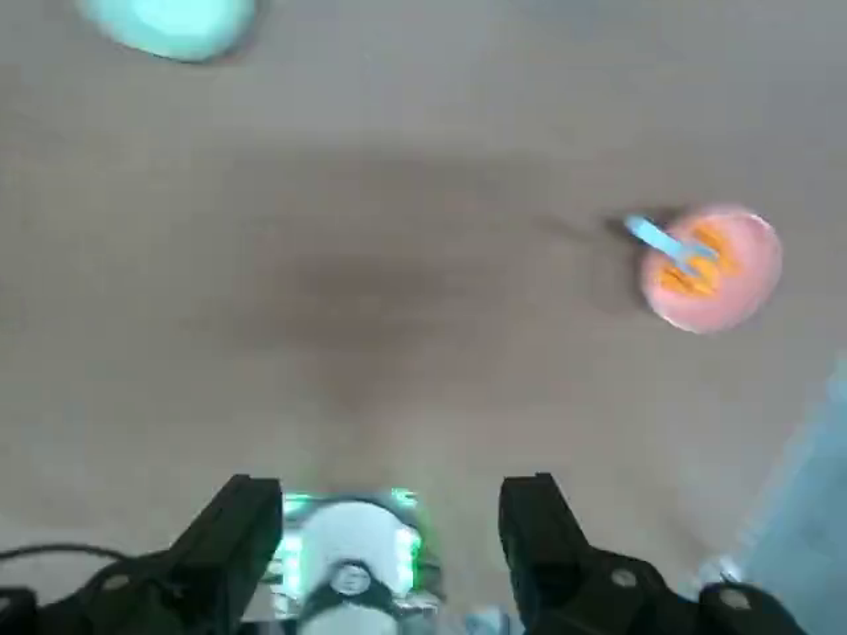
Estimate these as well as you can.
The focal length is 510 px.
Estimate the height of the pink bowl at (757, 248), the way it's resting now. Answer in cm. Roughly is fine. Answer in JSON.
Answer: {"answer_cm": 6}
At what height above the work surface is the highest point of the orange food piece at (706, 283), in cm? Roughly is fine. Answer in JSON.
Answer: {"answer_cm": 3}
